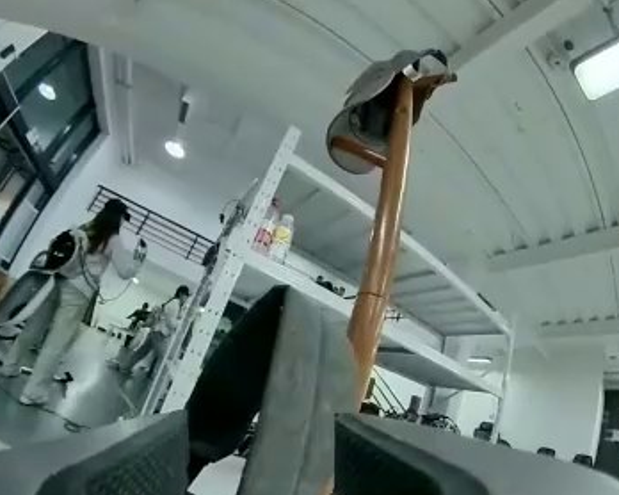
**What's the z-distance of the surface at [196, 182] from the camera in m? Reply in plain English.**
The depth of the surface at [196, 182] is 5.92 m.

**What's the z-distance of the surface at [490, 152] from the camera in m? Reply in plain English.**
The depth of the surface at [490, 152] is 1.77 m.

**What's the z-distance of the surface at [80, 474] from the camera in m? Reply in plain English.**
The depth of the surface at [80, 474] is 0.04 m.

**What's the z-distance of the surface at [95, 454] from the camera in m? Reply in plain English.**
The depth of the surface at [95, 454] is 0.05 m.

